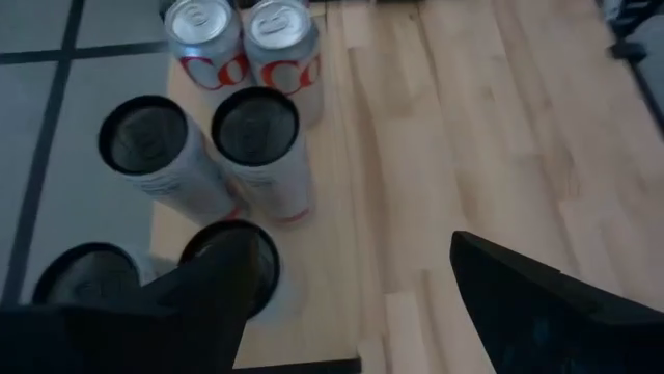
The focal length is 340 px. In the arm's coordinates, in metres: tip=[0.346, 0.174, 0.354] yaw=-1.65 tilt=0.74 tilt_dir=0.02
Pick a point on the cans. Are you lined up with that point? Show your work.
Cans: pixel (254, 131)
Spot straight below the gripper: (368, 309)
Gap right in the picture ≈ -0.064 m
Gap up in the picture ≈ 0.086 m
Picture right, in the arm's axes = (cos(yaw), sin(yaw)) = (cos(-1.65), sin(-1.65)) = (-0.079, -0.997)
Picture up, in the arm's axes = (-sin(yaw), cos(yaw)) = (0.997, -0.079)
Move = gap right × picture right + gap up × picture up = -0.064 × (-0.079, -0.997) + 0.086 × (0.997, -0.079) = (0.091, 0.057) m
Goal = tip + move = (0.346, 0.174) + (0.091, 0.057) = (0.437, 0.231) m
Length of the move = √(0.091² + 0.057²) = 0.107 m
Lined up (within 0.02 m)? 0.107 ≥ 0.02, so no
